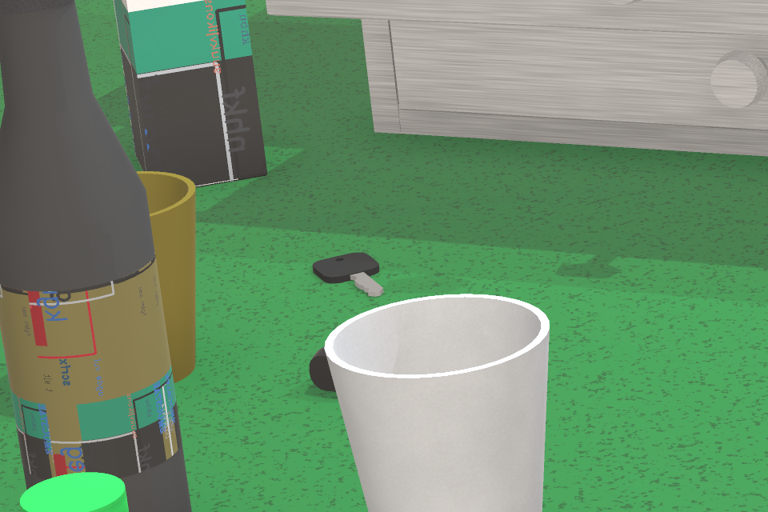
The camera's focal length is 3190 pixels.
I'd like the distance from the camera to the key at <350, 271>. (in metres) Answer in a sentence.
The distance between the lens and the key at <350, 271> is 1.46 meters.
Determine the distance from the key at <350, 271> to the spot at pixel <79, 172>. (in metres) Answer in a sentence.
The direct distance between the key at <350, 271> and the spot at pixel <79, 172> works out to 0.34 meters.
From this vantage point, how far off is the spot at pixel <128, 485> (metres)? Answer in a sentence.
The estimated depth of the spot at pixel <128, 485> from the camera is 1.17 meters.
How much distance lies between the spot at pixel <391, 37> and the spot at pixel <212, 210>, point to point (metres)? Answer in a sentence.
Measured point to point, the spot at pixel <391, 37> and the spot at pixel <212, 210> are 0.14 meters apart.
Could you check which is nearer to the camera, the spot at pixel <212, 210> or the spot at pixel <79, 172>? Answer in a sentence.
Looking at the spot at pixel <212, 210> and the spot at pixel <79, 172>, the camera sits closer to the spot at pixel <79, 172>.
